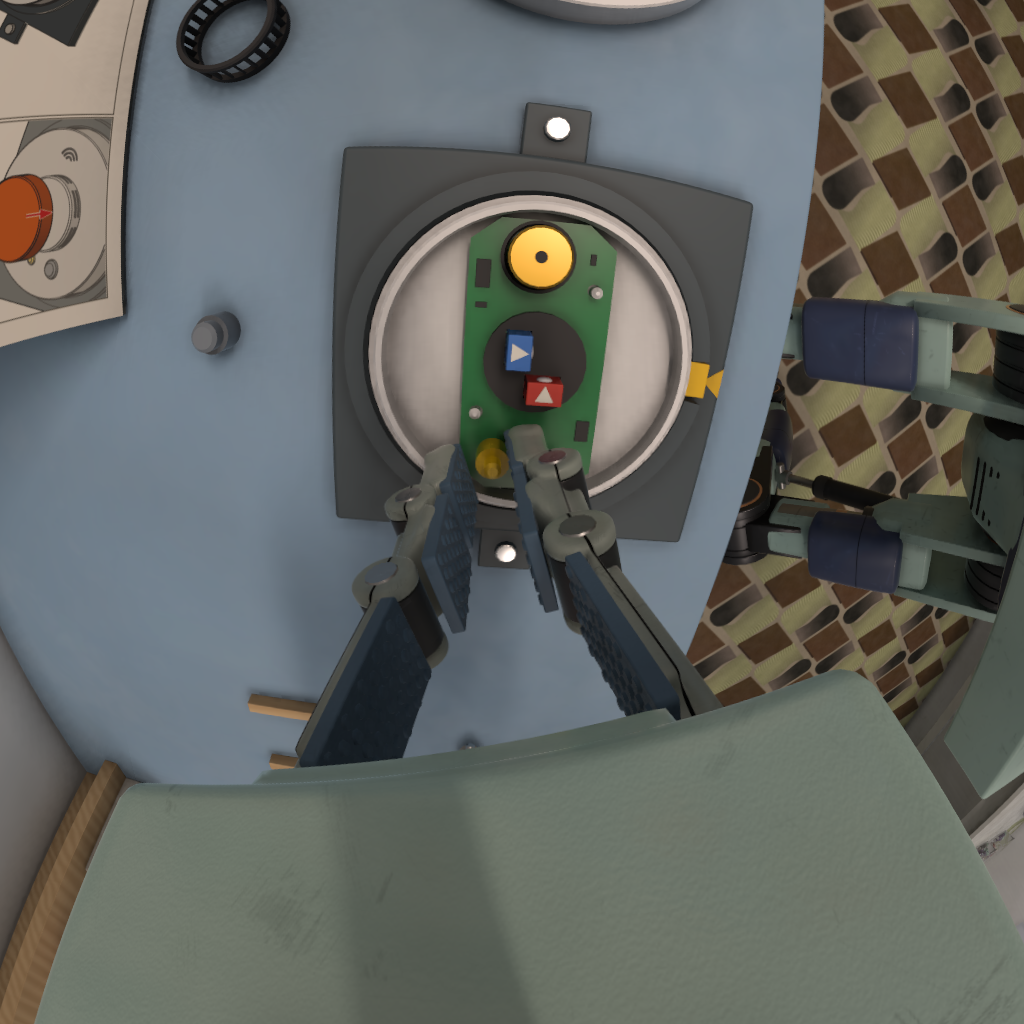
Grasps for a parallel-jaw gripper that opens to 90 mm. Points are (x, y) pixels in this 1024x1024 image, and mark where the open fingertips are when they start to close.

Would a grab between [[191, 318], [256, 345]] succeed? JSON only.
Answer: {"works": true}

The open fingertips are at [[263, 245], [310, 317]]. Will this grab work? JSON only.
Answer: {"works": false, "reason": "misses"}

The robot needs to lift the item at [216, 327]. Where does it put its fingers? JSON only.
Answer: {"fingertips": [[211, 288], [236, 374]]}

